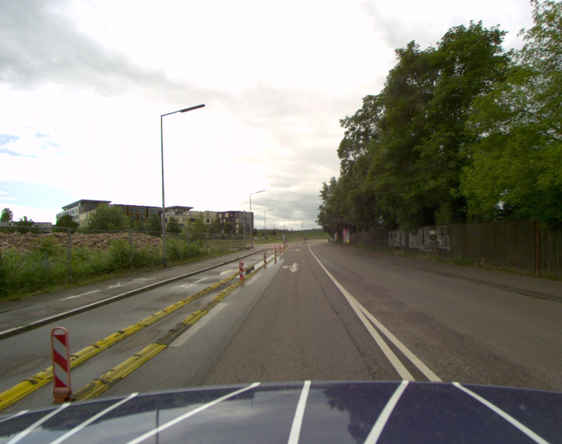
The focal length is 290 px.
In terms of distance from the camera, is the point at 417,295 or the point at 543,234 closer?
the point at 417,295

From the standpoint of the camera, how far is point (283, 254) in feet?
93.2

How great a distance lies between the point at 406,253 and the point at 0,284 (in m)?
20.2

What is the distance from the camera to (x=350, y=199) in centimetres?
2359

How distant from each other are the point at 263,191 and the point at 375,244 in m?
21.1

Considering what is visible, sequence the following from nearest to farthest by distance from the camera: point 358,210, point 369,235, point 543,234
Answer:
1. point 543,234
2. point 358,210
3. point 369,235

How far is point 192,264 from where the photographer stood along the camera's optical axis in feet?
62.5

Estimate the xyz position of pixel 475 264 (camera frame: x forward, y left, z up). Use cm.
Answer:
(1248, -908, -199)

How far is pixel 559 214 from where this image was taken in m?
8.36

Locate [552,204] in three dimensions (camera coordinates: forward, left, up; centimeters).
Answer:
(931, -957, 62)

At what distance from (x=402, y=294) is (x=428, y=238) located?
34.1 ft

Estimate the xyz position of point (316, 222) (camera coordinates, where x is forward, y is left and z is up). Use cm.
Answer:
(5814, -752, -12)

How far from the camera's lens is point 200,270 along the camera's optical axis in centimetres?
1599

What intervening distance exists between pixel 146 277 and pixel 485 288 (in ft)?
44.0

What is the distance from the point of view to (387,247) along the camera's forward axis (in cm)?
2555

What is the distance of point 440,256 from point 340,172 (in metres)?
15.3

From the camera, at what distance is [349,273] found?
13.1m

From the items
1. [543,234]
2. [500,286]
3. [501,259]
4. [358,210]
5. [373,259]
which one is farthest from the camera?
[358,210]

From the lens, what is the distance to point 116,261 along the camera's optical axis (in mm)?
13099

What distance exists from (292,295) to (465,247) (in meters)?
10.1

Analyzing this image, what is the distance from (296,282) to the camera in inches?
430

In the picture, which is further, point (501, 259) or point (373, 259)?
point (373, 259)

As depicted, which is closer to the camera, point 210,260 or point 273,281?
point 273,281
